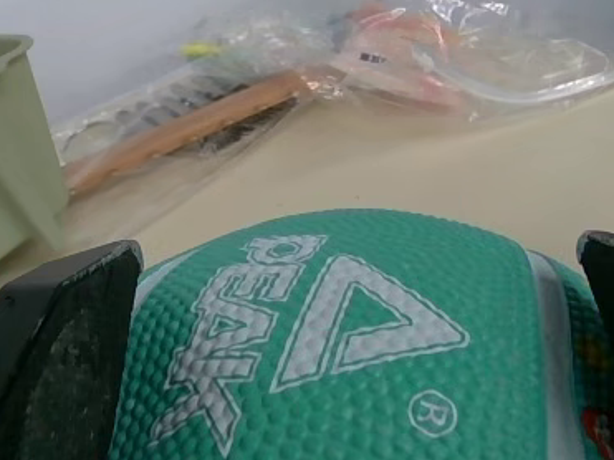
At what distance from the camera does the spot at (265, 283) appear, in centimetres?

It's 10.1 centimetres away.

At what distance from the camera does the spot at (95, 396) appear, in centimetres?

It's 8.0 centimetres away.

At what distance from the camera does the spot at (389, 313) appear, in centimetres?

It's 9.0 centimetres away.

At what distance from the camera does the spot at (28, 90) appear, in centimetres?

It's 35.2 centimetres away.

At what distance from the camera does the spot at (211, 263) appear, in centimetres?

It's 11.2 centimetres away.

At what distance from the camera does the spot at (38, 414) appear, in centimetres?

It's 6.5 centimetres away.

